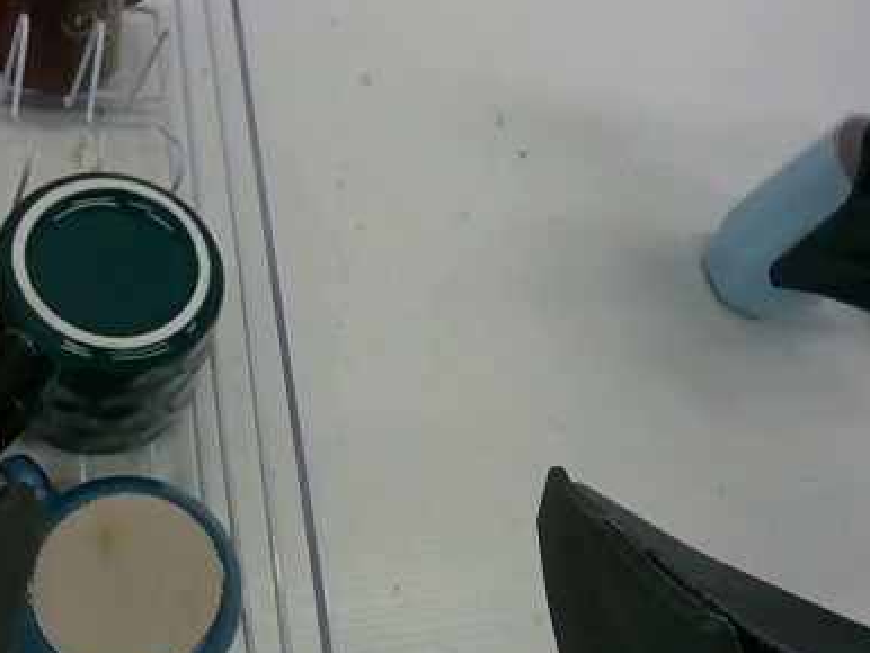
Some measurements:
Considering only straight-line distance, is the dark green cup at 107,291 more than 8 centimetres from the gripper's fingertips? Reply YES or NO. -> YES
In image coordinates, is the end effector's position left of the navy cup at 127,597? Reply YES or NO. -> NO
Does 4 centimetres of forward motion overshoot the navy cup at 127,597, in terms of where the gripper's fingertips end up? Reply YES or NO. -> NO
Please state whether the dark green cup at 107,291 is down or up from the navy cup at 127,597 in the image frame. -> up
